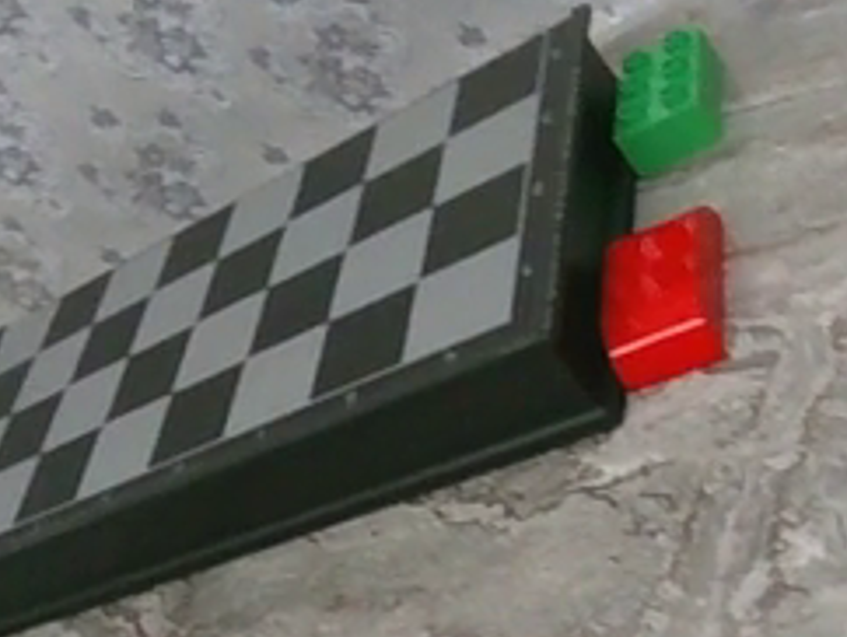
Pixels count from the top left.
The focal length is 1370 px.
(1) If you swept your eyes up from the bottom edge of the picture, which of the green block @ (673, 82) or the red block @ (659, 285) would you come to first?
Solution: the red block
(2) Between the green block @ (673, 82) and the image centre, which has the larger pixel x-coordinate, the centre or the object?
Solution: the object
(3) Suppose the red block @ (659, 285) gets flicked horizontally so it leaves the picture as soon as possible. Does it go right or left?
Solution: right
